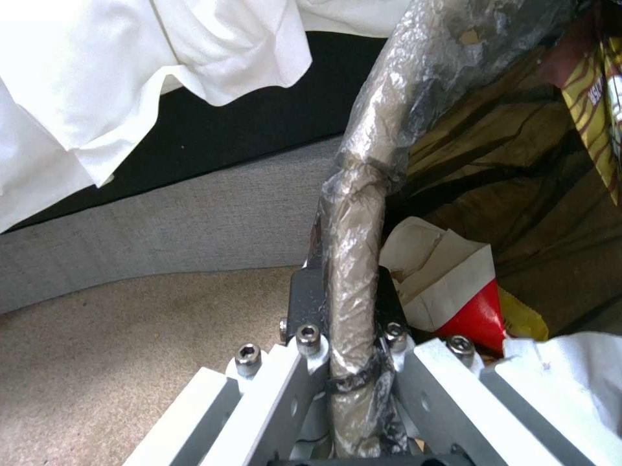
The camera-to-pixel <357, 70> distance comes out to 37.9 cm.
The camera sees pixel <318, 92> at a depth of 39.1 cm.
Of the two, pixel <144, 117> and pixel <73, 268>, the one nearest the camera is pixel <144, 117>.
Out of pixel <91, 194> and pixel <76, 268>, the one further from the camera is pixel <76, 268>.
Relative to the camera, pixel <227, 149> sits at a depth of 43.1 cm.
